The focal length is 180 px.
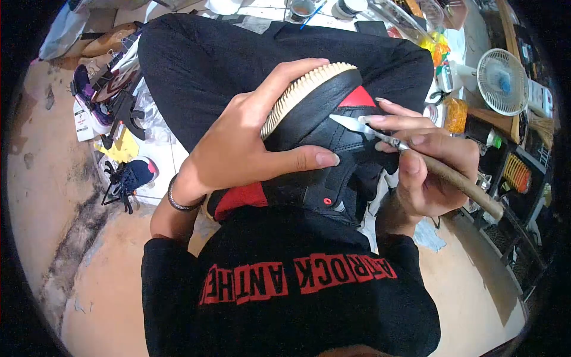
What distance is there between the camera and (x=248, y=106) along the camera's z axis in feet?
0.448

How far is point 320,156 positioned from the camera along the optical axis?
14.3cm

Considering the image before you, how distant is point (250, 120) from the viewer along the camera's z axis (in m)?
0.140

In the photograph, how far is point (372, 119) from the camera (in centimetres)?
12.9

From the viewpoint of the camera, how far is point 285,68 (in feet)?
0.429

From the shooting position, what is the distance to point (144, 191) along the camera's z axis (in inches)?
20.56

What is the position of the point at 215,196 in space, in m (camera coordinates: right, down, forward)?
(-0.091, 0.028, 0.219)

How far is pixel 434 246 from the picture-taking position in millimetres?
498

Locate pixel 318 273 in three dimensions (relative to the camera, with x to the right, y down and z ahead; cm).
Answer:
(3.7, 11.4, 18.7)

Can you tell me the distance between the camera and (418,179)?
0.096 m

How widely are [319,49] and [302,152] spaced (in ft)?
0.794

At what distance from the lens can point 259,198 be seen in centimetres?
20.7

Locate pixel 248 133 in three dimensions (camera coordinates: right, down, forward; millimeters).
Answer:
(-31, -33, 143)
